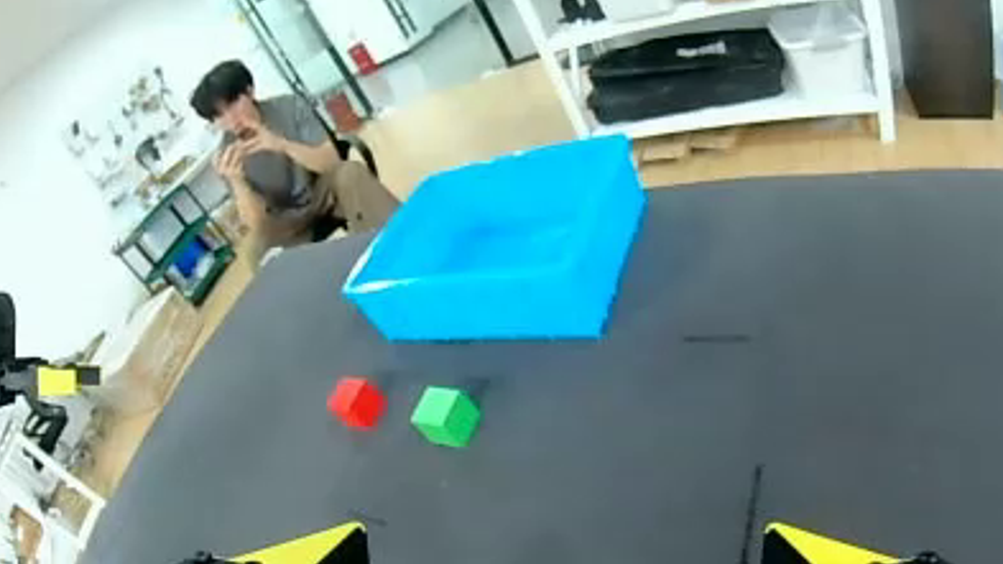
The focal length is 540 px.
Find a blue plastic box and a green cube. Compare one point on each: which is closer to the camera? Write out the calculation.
Blue plastic box: at (506, 248), depth: about 50.7 cm
Green cube: at (445, 414), depth: about 35.6 cm
Comparison: 35.6 < 50.7
Closer to the camera: green cube
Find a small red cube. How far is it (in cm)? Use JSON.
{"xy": [353, 401], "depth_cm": 40.5}
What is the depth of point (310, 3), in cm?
323.1
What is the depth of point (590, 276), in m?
0.365
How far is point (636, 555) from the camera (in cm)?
27.2
